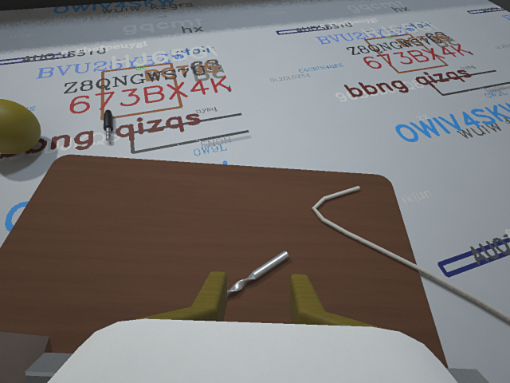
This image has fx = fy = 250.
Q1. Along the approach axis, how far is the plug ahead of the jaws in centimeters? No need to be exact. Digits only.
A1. 12

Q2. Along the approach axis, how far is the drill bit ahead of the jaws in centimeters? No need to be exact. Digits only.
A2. 5

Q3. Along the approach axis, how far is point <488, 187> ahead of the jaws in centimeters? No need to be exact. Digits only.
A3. 11

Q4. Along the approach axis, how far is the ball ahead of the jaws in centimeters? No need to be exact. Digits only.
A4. 8

